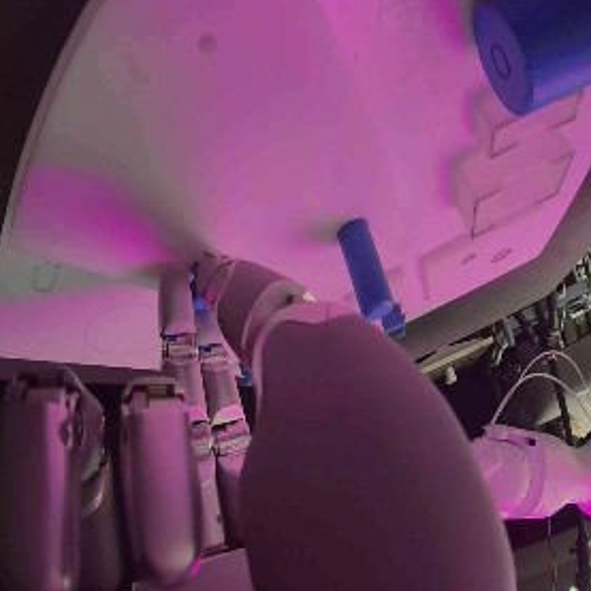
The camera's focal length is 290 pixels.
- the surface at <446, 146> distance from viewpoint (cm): 12.3
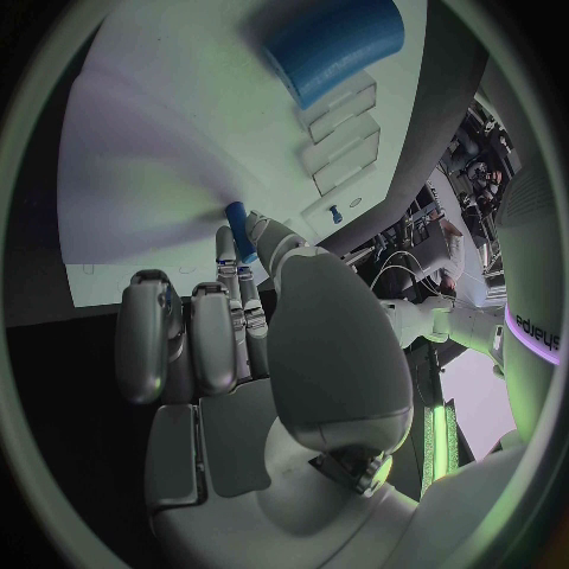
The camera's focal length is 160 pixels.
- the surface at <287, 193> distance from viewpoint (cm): 15.3
